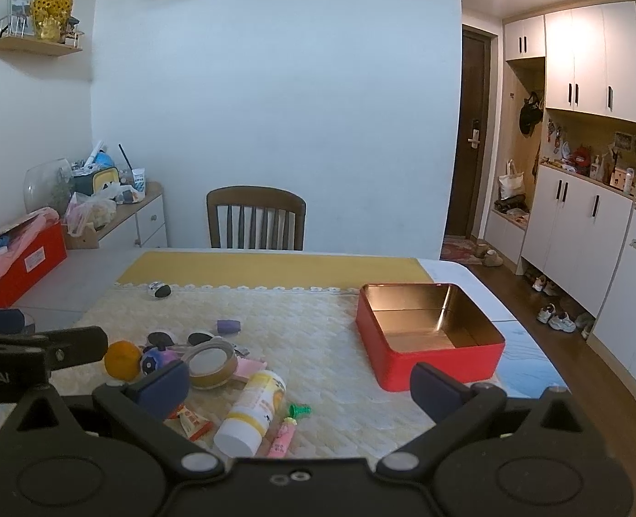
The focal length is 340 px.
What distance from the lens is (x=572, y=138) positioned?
204.3 centimetres

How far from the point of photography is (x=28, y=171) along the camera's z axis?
730mm

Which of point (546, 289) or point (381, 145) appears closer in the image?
point (381, 145)

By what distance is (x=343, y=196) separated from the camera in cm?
144.4

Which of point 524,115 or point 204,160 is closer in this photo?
point 204,160

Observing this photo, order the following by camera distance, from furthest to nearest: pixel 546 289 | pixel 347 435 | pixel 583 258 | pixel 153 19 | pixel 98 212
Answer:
pixel 546 289 > pixel 583 258 > pixel 153 19 > pixel 98 212 > pixel 347 435

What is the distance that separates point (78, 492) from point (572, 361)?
2.204 meters

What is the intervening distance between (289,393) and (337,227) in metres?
1.146

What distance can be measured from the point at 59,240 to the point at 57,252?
0.032 metres

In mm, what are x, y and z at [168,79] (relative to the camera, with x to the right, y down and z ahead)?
(-609, -762, 1182)

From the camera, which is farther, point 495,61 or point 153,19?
point 495,61

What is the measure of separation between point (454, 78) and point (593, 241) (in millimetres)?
1393

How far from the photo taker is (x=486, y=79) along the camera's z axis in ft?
8.654

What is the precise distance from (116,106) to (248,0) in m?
0.716

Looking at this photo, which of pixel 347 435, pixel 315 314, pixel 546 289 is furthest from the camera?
pixel 546 289

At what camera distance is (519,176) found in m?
2.755

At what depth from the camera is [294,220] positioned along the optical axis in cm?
134.3

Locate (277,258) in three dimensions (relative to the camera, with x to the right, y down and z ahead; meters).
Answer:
(-0.091, -0.001, 0.766)

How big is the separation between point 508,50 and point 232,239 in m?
2.908

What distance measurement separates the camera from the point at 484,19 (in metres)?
2.267

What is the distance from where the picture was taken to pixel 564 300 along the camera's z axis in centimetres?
199.1

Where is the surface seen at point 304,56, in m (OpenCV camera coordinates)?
(-0.044, -0.821, 1.207)

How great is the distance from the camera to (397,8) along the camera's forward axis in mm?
1137
